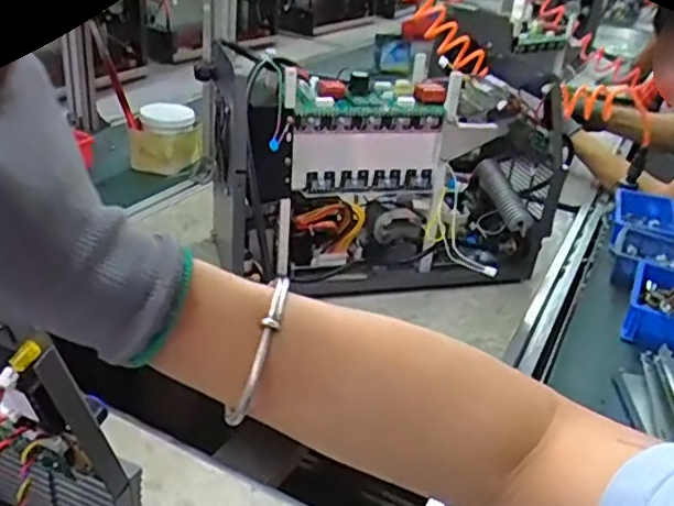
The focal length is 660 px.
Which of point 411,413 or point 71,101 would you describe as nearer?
point 411,413

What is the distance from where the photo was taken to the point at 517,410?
29.1 cm

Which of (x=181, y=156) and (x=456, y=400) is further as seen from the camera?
(x=181, y=156)

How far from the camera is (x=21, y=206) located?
0.20m

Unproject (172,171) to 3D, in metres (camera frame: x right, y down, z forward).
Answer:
(-0.306, -0.153, 1.226)

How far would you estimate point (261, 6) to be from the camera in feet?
7.35

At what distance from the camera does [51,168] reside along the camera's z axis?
0.21 metres

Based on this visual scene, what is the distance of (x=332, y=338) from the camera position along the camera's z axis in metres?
0.27

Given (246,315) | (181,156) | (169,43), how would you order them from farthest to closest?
(169,43)
(181,156)
(246,315)

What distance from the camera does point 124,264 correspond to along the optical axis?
0.742 ft

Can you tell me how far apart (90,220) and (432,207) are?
2.509 ft

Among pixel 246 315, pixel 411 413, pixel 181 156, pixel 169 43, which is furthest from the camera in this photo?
pixel 169 43

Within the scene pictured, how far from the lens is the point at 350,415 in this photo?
0.27 metres

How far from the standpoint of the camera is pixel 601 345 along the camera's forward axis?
803 millimetres

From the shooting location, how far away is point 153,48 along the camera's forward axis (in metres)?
1.93

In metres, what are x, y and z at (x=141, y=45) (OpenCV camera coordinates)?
(-0.514, -0.546, 1.732)

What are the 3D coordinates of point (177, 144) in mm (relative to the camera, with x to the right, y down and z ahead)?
(-289, -197, 1198)

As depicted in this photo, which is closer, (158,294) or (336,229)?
(158,294)

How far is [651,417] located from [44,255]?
0.69 meters

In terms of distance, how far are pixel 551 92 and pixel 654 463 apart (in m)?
0.69

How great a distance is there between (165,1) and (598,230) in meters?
1.34

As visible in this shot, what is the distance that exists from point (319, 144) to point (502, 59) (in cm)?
35.6

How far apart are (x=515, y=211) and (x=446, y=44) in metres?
0.48
